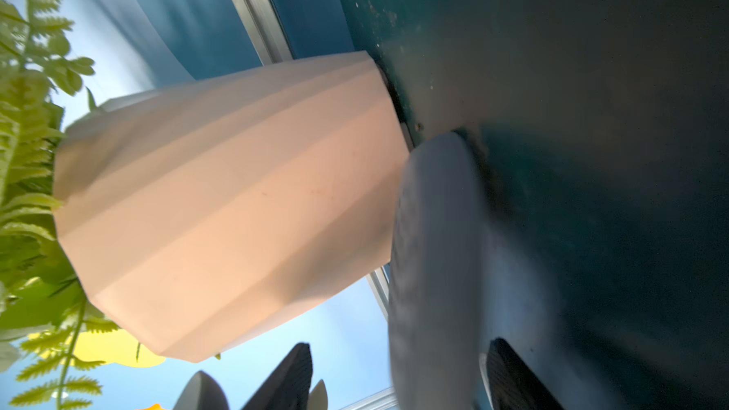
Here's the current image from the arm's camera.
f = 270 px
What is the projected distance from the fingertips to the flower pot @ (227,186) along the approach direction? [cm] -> About 7.1 centimeters.
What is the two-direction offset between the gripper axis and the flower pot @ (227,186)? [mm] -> 93 millimeters to the left, 30 millimeters up.
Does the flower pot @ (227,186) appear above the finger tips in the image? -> Yes.
